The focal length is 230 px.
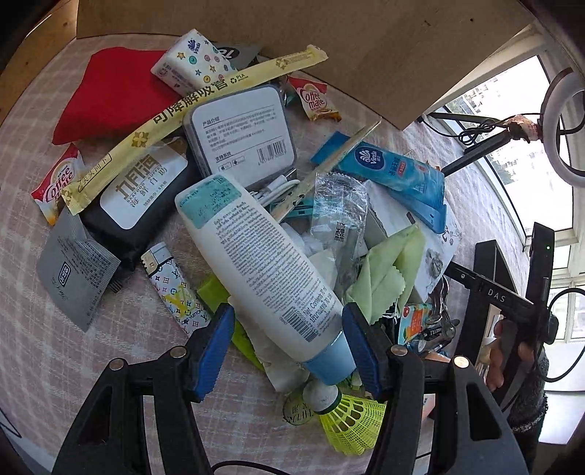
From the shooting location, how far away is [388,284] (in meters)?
0.155

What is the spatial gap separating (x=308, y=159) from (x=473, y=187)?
41.1cm

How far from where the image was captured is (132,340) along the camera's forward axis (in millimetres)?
125

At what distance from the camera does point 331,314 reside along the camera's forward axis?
0.115m

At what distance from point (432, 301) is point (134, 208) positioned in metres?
0.289

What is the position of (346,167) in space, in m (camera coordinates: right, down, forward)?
(0.049, -0.069, 0.180)

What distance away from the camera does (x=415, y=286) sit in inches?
6.70

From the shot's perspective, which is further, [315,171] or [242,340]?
[315,171]

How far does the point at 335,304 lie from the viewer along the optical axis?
0.387 ft

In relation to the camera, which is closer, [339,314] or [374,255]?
[339,314]

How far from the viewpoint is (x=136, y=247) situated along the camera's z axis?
12.6cm

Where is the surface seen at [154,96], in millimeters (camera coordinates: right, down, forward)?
(-99, -111, 115)

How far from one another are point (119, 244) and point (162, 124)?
0.086 meters

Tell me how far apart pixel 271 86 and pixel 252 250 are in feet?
0.373

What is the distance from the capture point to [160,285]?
0.428ft

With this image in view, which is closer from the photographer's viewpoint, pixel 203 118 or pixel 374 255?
pixel 203 118

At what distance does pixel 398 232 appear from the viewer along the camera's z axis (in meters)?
0.158

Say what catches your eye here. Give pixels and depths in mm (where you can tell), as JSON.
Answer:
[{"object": "pale blue cap", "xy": [332, 362], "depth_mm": 111}, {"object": "white label", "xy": [241, 128], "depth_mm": 129}, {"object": "red cloth pouch", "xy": [110, 91]}, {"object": "neon yellow mesh-skirted shuttlecock", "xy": [347, 417]}, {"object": "long cream paper chopstick sleeve", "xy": [176, 113], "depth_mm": 117}, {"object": "pale green pinked-edge cleaning cloth", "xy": [388, 270], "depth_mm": 157}]
